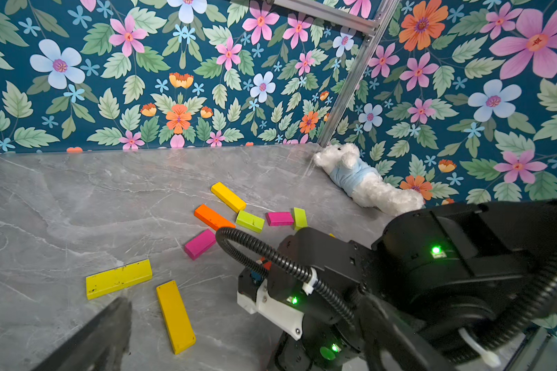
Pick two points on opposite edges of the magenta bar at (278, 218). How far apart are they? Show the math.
True span ~ 6.3 cm
Opposite edges: (267, 219), (293, 218)
Span in pixels = sqrt((293 - 267)**2 + (219 - 218)**2) = 26 px
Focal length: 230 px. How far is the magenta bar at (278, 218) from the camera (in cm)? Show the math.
Distance from the camera = focal length * true span / span in pixels = 230 * 6.3 / 26 = 55.7 cm
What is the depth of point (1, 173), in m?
0.460
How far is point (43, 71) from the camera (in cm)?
46.9
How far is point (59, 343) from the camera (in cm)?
29.2
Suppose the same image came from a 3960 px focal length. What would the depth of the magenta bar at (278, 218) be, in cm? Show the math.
Distance from the camera = focal length * true span / span in pixels = 3960 * 6.3 / 26 = 959.5 cm
